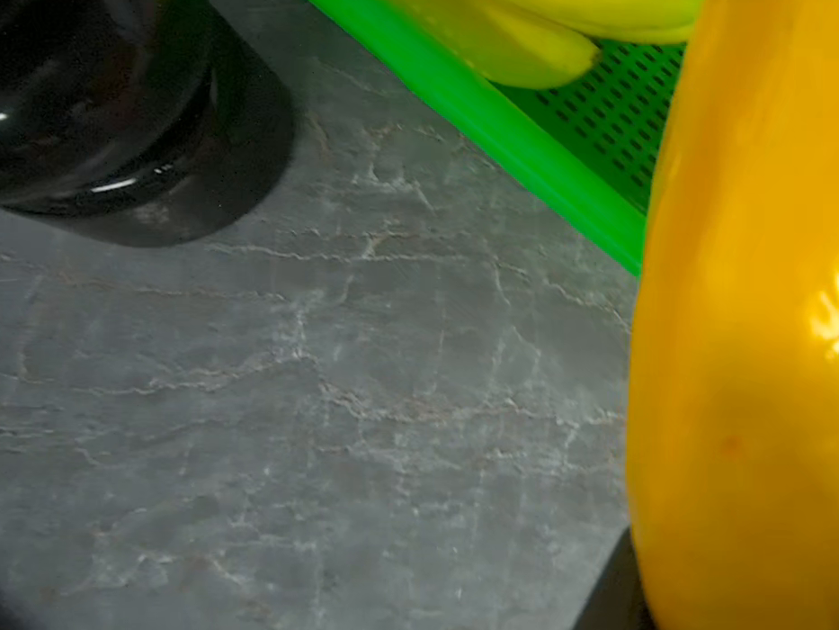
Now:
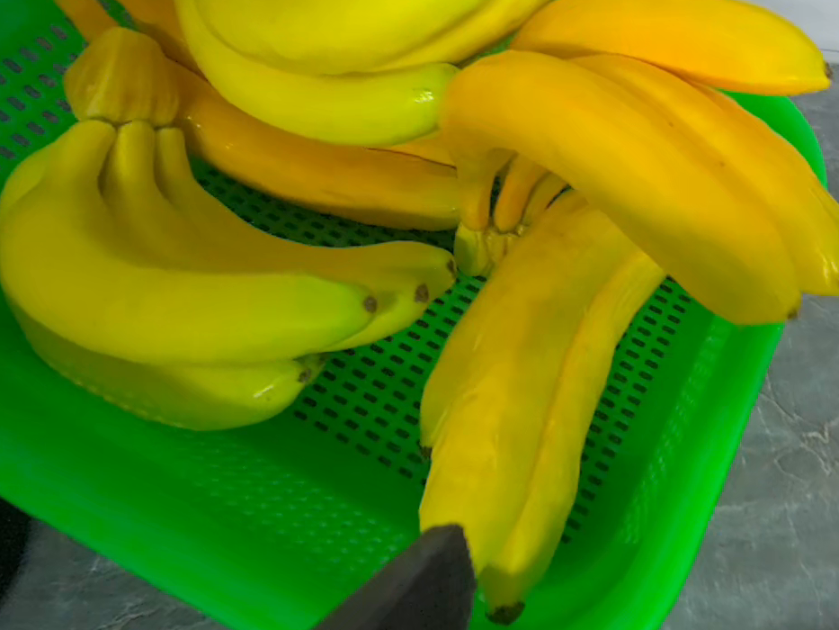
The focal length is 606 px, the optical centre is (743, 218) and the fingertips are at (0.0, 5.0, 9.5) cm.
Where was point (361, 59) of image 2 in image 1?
out of view
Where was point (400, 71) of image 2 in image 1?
out of view
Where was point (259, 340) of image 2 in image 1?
[598, 1]
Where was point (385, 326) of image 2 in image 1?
[687, 34]
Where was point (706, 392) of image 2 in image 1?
out of view
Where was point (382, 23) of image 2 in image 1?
out of view
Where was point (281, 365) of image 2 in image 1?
[581, 39]
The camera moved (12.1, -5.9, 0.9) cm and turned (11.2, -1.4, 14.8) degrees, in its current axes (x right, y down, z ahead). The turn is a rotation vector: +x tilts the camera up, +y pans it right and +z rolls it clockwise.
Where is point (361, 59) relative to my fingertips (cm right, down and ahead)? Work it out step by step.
Match in image 1: out of view, so can't triangulate
Depth ~ 25.6 cm
Right of the camera ~ -16.2 cm
Down from the camera ~ -6.3 cm
Offset = (right, down, depth) - fingertips = (-16.2, -6.3, 25.6) - (0.0, 5.0, 9.5) = (-16.2, -11.3, 16.1) cm
Would closing now pinch that exact spot? no
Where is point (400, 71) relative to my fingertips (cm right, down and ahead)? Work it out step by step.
Match in image 1: out of view, so can't triangulate
Depth ~ 26.8 cm
Right of the camera ~ -15.2 cm
Down from the camera ~ -6.1 cm
Offset = (right, down, depth) - fingertips = (-15.2, -6.1, 26.8) - (0.0, 5.0, 9.5) = (-15.2, -11.1, 17.3) cm
Would closing now pinch that exact spot? no
